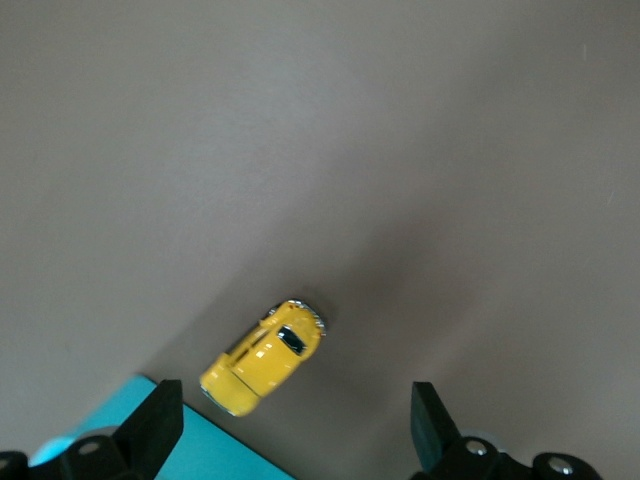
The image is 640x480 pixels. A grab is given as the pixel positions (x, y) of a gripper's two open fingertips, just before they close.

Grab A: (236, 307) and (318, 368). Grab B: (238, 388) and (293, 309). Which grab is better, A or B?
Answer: A

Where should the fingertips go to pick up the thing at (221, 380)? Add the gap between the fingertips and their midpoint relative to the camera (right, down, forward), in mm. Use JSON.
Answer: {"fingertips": [[237, 325], [292, 374]], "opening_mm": 58, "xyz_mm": [-44, 81, 295]}

